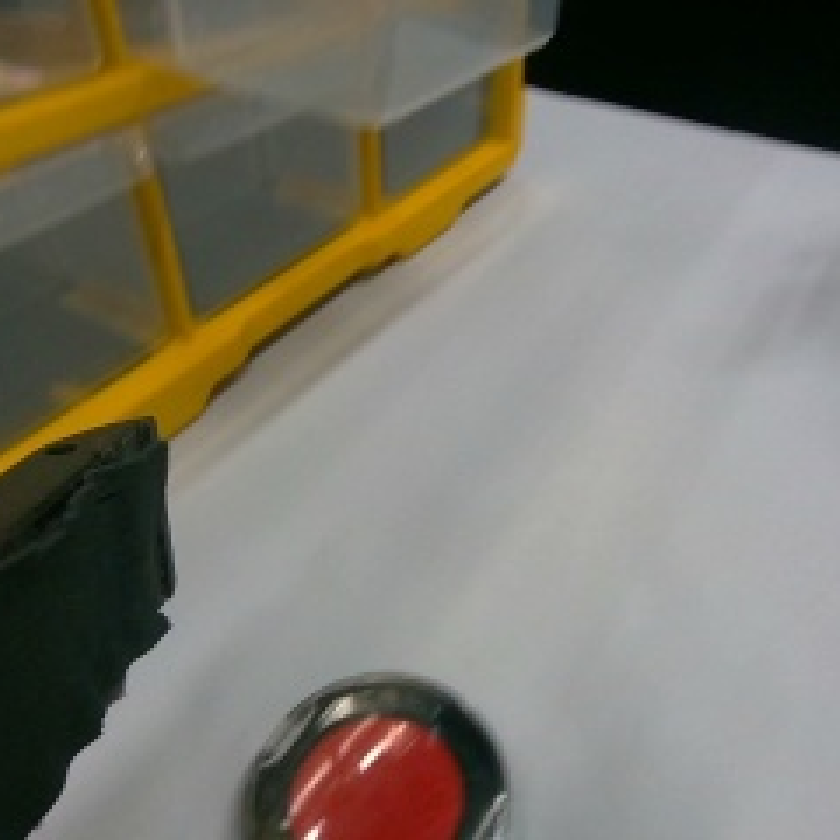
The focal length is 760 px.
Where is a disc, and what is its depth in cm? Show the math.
Pixel: (372, 775)
Opposite edges: (257, 757), (498, 757)
Size in pixels = 498 − 257 = 241 px
Real size ≈ 5.9 cm
Depth = focal length × real size ÷ size in pixels = 760 × 5.9 ÷ 241 = 18.6 cm
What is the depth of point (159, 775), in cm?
18.8
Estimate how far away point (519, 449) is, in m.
0.28
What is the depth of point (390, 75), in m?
0.19
